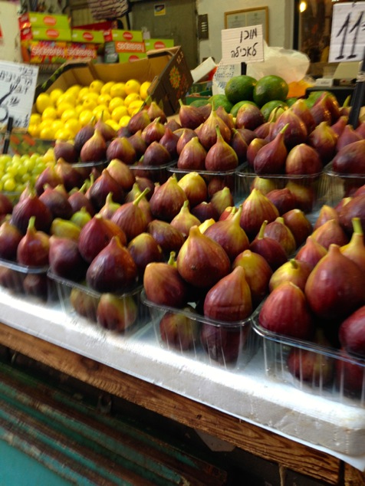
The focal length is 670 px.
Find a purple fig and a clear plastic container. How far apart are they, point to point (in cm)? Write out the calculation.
Purple fig: pixel (202, 260), depth ≈ 75.5 cm
Clear plastic container: pixel (202, 336), depth ≈ 75.1 cm
Gap across the image ≈ 8.5 cm
Depth gap = 75.5 − 75.1 = 0.4 cm
Total distance = √(gap across the image² + depth gap²) = √(8.5² + 0.4²) = 8.5 cm
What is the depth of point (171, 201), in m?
0.867
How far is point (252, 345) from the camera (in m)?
0.752
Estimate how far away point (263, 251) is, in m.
0.781
